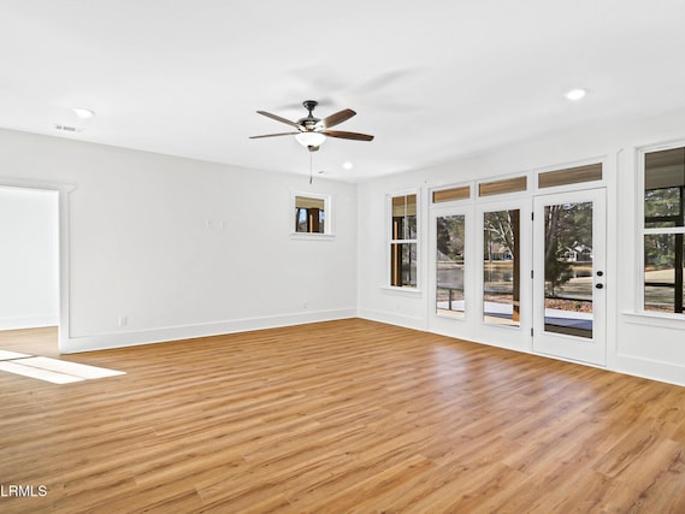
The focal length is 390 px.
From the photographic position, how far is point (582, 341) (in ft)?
15.3

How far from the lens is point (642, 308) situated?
13.9 ft

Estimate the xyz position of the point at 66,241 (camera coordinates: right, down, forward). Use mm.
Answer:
(-3573, -203, 5000)

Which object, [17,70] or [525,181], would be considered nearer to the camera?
[17,70]

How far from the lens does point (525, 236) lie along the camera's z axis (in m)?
5.24

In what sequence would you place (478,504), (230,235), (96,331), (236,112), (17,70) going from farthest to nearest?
(230,235) > (96,331) > (236,112) > (17,70) > (478,504)

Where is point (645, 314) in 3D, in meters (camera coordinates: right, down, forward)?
(3.20, 0.61, 4.16)

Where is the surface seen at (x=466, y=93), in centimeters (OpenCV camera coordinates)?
(113, -150, 359)

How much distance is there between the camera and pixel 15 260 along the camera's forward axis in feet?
21.8

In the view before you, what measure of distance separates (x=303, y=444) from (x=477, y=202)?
14.6 feet

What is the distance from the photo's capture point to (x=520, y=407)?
3.34 metres

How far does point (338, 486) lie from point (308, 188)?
587 centimetres

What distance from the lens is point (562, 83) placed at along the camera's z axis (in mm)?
3389

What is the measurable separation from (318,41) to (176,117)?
2224mm

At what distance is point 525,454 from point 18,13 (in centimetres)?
424

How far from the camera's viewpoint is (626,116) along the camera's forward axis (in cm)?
417

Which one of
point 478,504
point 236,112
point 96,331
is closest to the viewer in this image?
point 478,504

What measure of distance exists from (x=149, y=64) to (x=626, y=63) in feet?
12.2

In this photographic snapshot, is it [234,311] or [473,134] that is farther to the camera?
[234,311]

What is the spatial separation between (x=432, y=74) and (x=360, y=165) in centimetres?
324

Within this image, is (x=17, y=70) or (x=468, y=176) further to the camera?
(x=468, y=176)

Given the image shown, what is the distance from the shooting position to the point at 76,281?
5.07 metres

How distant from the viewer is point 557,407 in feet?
11.0
